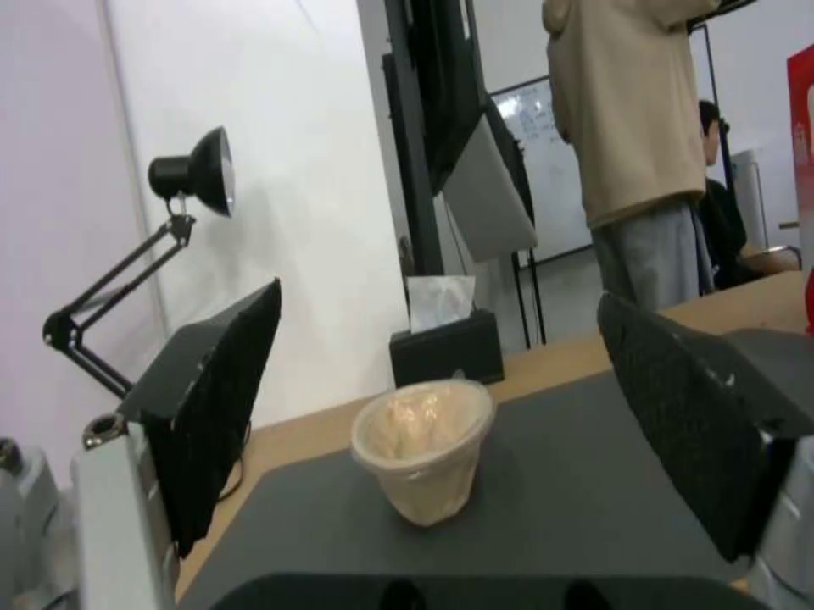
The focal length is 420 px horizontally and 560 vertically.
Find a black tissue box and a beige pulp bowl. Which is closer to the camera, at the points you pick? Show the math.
Black tissue box: at (465, 346), depth ≈ 73.8 cm
Beige pulp bowl: at (416, 437), depth ≈ 49.5 cm
Depths: 49.5 < 73.8
Closer: beige pulp bowl
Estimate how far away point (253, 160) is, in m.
0.950
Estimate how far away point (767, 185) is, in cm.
307.0
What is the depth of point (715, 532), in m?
0.084
